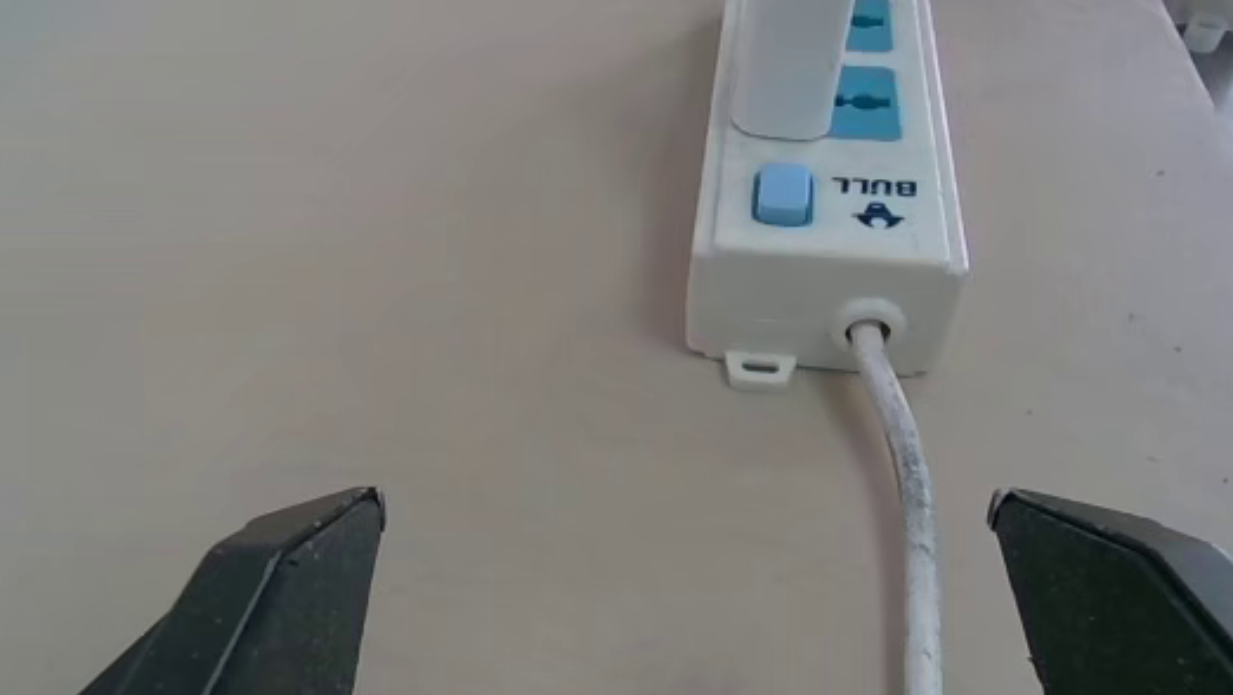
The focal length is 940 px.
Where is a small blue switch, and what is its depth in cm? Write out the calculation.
Location: (783, 192)
Opposite edges: (754, 195), (813, 195)
Apparent size = 813 - 754 = 59 px
True size ≈ 1.2 cm
Depth = focal length * true size / apparent size = 940 * 1.2 / 59 = 19.1 cm
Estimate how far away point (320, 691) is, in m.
0.083
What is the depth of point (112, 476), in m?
0.207
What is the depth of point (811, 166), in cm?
20.7
